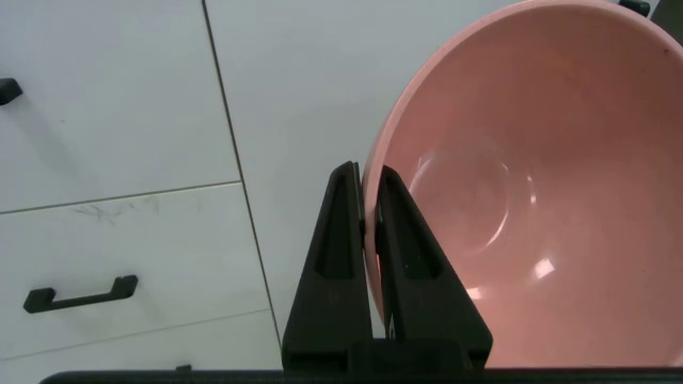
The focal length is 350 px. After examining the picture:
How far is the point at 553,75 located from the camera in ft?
0.428

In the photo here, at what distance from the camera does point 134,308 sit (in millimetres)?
399

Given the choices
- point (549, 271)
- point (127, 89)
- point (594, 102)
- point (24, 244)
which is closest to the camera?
point (594, 102)

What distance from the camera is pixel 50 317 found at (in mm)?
384

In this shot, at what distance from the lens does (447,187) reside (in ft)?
0.526

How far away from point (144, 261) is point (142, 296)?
57mm

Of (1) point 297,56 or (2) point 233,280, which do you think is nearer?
(1) point 297,56

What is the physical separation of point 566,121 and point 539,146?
1.5 cm

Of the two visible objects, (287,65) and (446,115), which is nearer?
(446,115)

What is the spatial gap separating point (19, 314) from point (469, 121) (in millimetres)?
485

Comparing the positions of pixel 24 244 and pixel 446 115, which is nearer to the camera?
pixel 446 115

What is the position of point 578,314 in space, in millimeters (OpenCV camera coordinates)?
(103, 51, 150)

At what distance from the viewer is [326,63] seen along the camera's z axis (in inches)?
10.49

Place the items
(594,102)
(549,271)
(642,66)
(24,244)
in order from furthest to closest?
(24,244) > (549,271) > (594,102) > (642,66)

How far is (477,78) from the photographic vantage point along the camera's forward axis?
13.3cm

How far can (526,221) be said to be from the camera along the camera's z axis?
16.8cm

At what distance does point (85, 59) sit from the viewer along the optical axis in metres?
0.237

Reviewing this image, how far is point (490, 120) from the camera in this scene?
15.1 cm

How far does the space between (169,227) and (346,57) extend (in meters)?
0.229

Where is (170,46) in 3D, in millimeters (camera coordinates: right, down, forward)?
(-118, -104, 241)

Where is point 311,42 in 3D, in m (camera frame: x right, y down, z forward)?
(-0.022, -0.113, 0.255)

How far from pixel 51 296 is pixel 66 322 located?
56 mm

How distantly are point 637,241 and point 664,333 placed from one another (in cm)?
3.6
